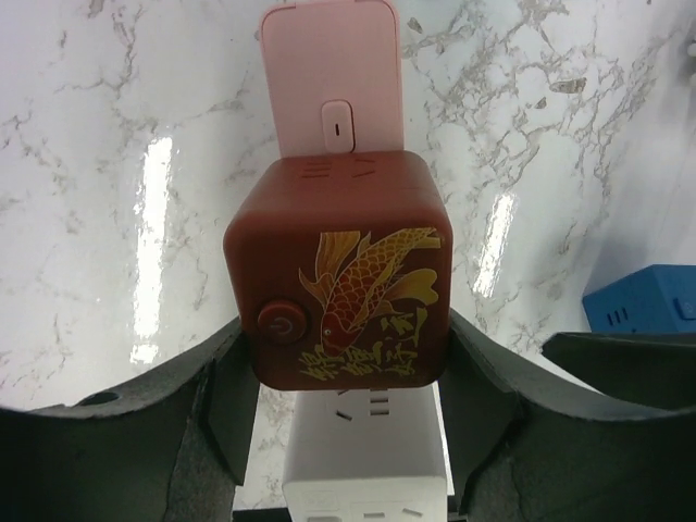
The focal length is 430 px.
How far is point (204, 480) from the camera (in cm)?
8.3
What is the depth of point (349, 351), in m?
0.113
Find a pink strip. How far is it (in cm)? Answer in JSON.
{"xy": [330, 76], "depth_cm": 13.3}
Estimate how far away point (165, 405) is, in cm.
7.1
